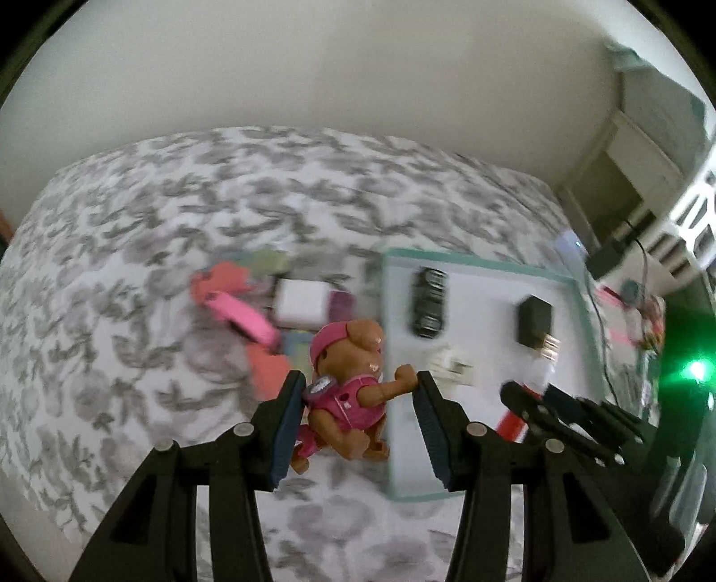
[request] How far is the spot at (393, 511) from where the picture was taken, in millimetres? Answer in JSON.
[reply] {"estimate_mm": 187}
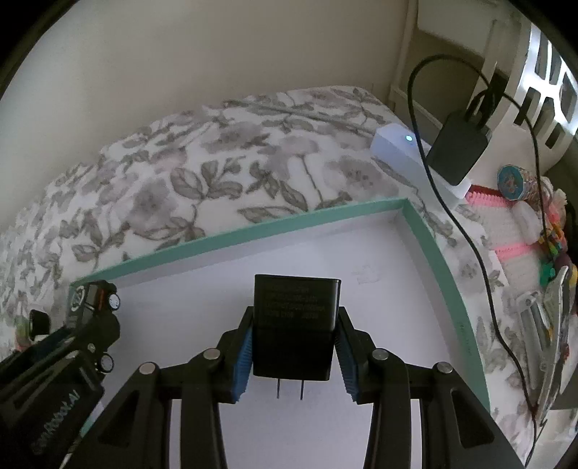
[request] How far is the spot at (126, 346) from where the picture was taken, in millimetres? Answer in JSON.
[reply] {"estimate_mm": 125}
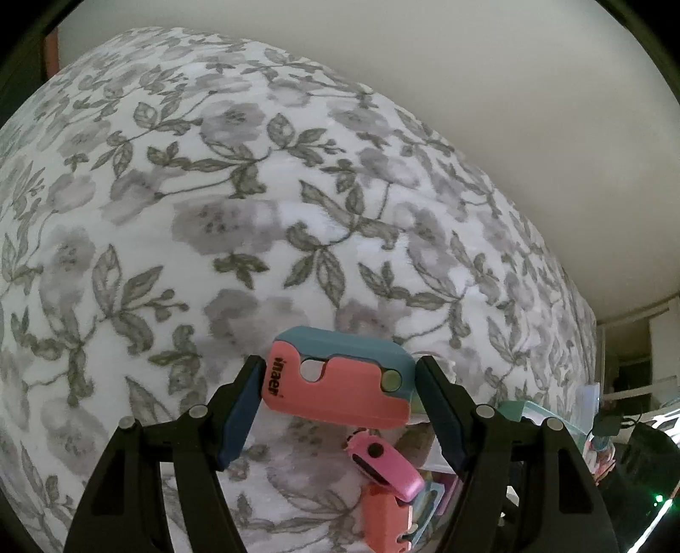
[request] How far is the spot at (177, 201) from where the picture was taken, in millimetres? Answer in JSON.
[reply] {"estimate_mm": 151}
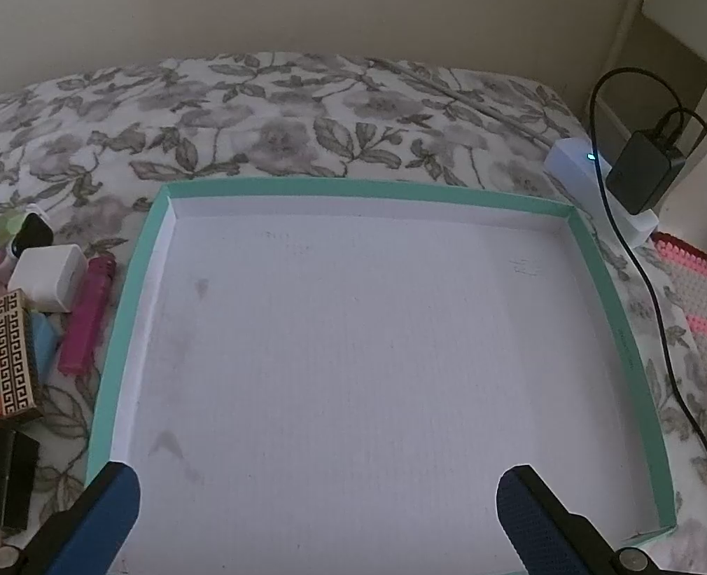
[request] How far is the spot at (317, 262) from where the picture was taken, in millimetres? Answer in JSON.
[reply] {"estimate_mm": 263}
